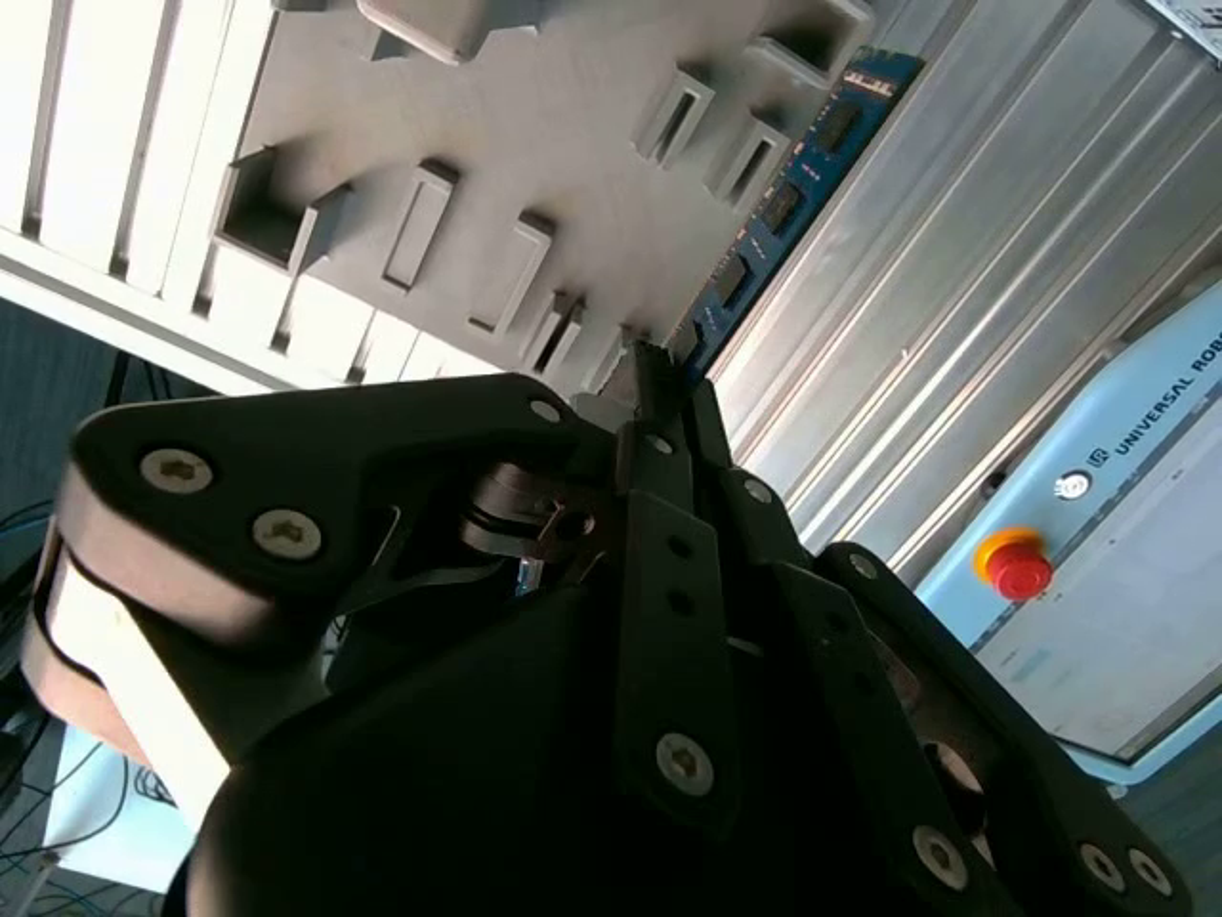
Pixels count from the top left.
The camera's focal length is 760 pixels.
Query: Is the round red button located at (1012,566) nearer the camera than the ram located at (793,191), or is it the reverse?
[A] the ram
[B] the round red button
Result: A
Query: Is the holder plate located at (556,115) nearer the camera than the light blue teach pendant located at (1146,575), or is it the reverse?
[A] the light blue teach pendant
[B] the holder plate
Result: B
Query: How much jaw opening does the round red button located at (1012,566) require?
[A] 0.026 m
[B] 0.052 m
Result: A
